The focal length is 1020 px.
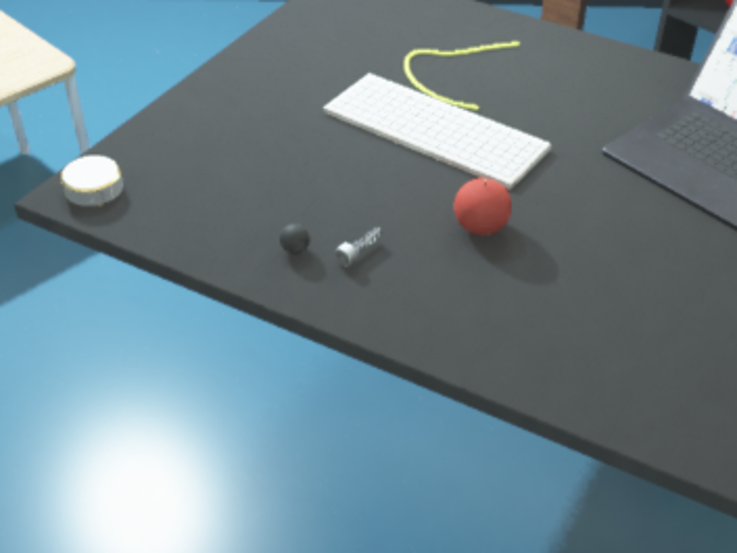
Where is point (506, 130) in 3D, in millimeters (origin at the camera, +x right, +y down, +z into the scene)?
(225, -238, 1664)

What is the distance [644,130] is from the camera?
167.5 centimetres

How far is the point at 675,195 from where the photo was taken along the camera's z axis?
156.1cm

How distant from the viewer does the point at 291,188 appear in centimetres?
157.4

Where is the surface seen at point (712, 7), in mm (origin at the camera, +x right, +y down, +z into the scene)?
(916, -717, 2691)

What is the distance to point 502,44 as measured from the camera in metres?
1.888

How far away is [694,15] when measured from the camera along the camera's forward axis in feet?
8.714

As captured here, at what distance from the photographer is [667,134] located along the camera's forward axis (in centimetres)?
166.7

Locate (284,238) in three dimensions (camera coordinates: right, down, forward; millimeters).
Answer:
(-116, -52, 1436)

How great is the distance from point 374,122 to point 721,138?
57.0 cm

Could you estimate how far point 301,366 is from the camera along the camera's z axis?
8.124 ft

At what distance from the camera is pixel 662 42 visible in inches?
108.87

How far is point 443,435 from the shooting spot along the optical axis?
2.319 m
